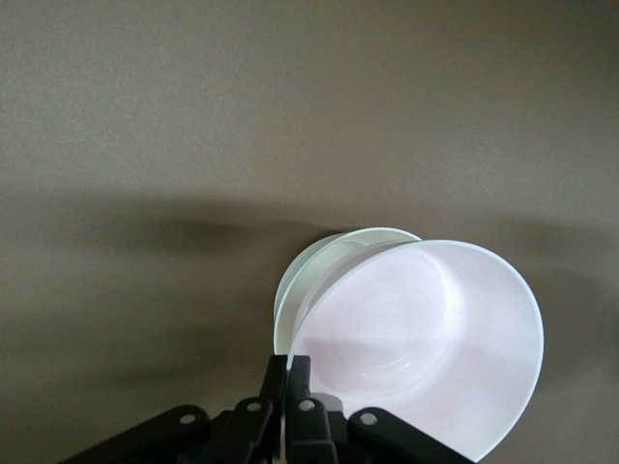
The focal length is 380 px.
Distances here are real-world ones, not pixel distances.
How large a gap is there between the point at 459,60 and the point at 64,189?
265mm

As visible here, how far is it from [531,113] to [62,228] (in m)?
0.34

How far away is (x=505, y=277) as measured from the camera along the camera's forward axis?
0.16 m

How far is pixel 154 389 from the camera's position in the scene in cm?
23.4

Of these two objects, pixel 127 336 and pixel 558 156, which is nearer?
pixel 127 336

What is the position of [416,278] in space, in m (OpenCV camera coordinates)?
(0.053, 0.022, 0.193)

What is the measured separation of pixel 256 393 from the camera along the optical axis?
25.8 centimetres

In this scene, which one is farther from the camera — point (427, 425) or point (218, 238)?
point (218, 238)

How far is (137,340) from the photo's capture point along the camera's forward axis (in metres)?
0.23

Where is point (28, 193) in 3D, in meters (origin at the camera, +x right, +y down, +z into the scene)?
(-0.146, -0.022, 0.191)

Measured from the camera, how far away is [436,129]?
268 mm

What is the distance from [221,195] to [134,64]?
0.271ft

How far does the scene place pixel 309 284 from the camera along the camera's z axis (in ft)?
0.69

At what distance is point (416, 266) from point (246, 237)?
0.11 meters

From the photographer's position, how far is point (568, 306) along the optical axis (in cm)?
35.5

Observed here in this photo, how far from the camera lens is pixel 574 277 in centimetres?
35.1

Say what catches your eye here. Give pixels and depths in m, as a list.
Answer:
- white bowl (301, 278): 0.218 m

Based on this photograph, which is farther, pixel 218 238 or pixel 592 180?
pixel 592 180
